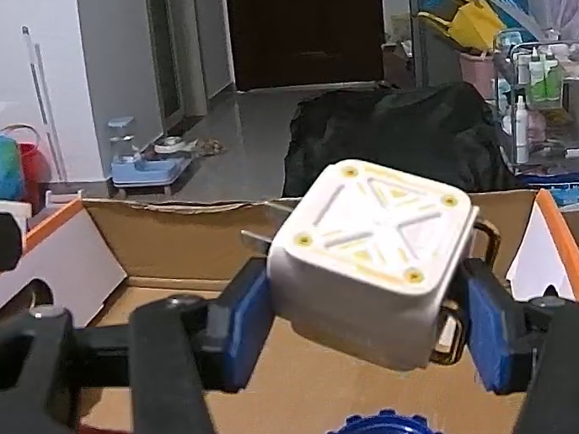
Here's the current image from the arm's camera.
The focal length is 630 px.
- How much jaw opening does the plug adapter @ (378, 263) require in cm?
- The plug adapter @ (378, 263): about 3.8 centimetres.
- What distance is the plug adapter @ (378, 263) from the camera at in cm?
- The plug adapter @ (378, 263) sits about 12.8 centimetres away.
